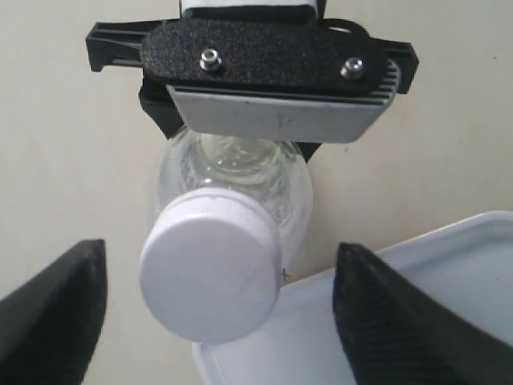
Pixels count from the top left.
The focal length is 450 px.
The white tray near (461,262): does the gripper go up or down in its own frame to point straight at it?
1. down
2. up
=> 1. down
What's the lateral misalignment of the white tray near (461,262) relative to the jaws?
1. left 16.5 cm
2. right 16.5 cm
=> 2. right 16.5 cm
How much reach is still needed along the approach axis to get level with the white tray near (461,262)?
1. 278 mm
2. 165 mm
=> 2. 165 mm
